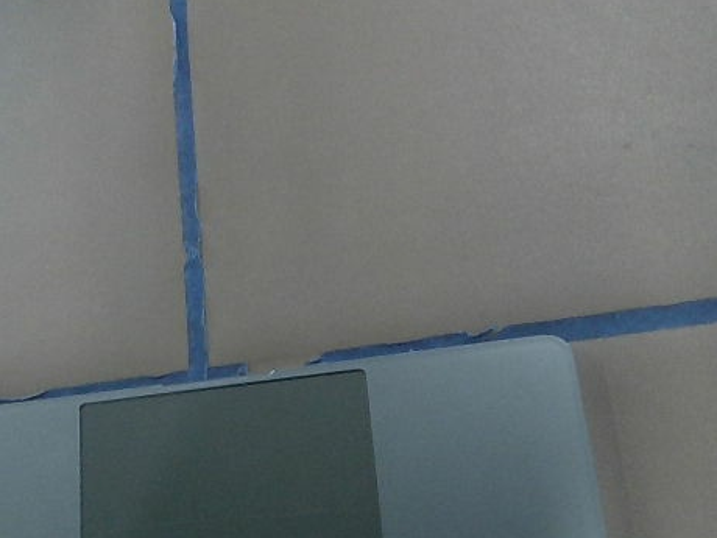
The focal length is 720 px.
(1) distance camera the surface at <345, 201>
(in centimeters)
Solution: 34.0
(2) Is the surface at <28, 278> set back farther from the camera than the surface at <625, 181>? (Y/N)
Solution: Y
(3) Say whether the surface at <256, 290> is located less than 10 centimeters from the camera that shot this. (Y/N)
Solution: N
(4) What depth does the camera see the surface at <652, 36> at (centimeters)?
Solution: 33.1
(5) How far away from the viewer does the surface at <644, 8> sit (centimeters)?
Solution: 33.5
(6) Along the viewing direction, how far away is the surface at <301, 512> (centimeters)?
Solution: 29.8
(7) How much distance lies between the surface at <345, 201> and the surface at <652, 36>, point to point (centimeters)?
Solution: 15.5
